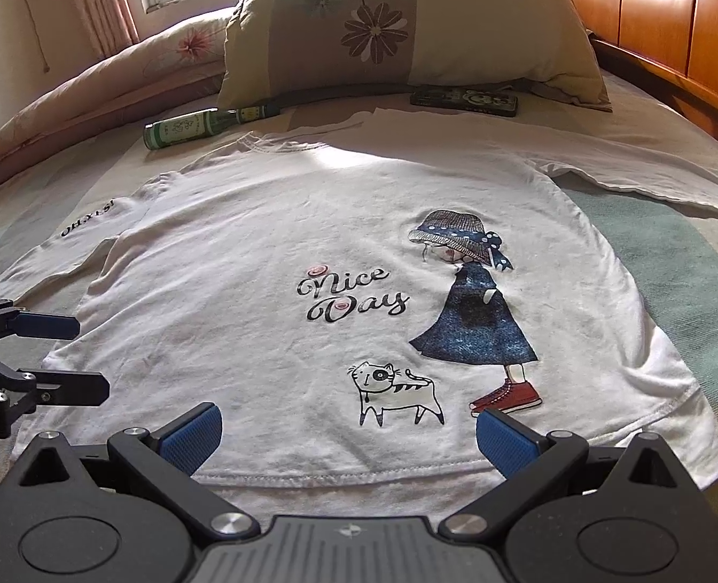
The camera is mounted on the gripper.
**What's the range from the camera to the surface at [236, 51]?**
59.4 cm

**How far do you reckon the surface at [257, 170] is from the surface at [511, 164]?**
28.6 cm

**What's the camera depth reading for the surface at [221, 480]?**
18.5 cm

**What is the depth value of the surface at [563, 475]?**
7.0 cm

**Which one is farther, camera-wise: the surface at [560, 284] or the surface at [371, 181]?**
the surface at [371, 181]

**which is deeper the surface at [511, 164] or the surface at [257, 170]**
the surface at [257, 170]

